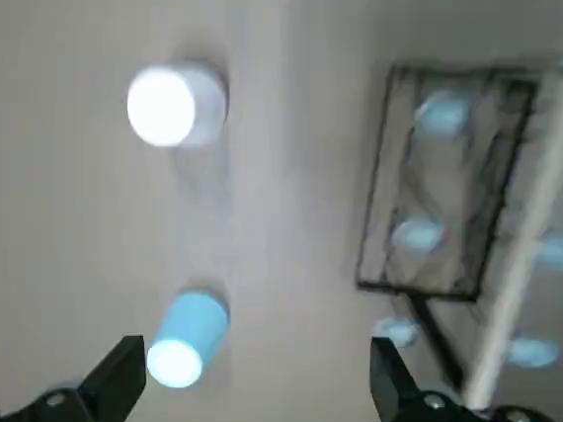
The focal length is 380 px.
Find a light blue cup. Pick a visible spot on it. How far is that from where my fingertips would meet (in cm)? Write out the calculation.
Where the fingertips would meet: pixel (260, 343), depth: about 15.6 cm
Light blue cup: pixel (194, 326), depth: about 40.6 cm
Forward = object depth - fingertip depth = 40.6 - 15.6 = 25.0 cm
Right of the fingertips: about -8.3 cm
Down from the fingertips: about 6.3 cm
Total distance = sqrt(forward^2 + right^2 + down^2) = sqrt(25.0^2 + (-8.3)^2 + 6.3^2) = 27.1 cm
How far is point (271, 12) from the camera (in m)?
0.359
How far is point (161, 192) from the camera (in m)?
0.419
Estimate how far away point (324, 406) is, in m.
0.480
